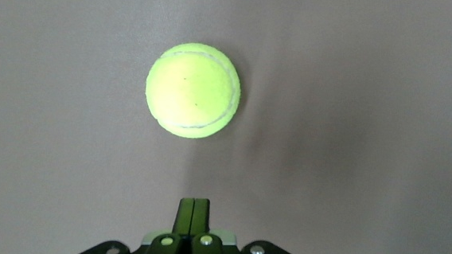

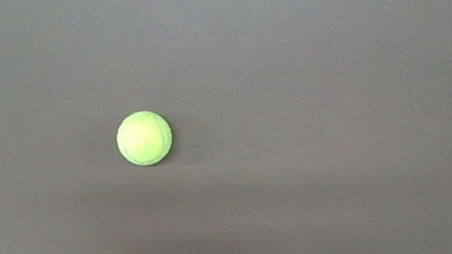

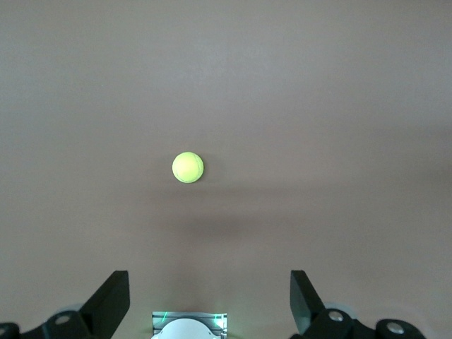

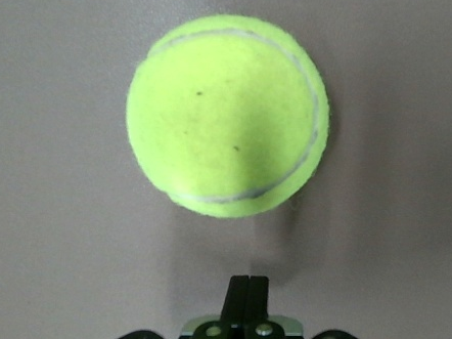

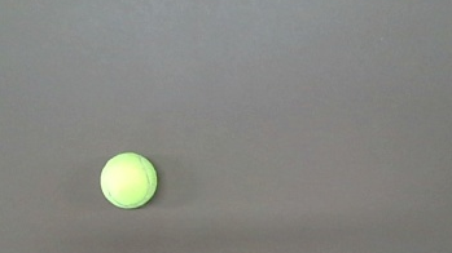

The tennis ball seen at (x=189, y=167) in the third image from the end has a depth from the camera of 57.4cm.
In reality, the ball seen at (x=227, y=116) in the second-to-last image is 6.4cm wide.
